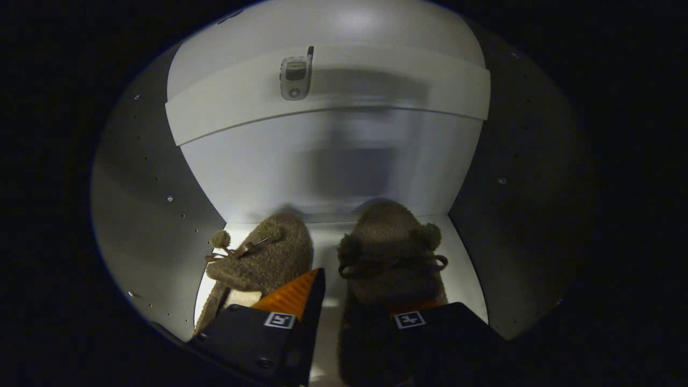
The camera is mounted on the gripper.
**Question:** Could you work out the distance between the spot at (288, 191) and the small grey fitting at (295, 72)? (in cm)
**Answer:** I get 14.0 cm.

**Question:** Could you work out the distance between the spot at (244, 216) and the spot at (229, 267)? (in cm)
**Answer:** I get 14.6 cm.

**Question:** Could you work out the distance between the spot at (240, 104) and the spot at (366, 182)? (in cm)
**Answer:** I get 15.5 cm.

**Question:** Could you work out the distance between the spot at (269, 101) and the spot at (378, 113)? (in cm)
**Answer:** I get 9.2 cm.

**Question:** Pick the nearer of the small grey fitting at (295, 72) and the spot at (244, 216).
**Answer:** The small grey fitting at (295, 72) is closer.

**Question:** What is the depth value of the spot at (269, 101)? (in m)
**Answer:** That's 0.113 m.

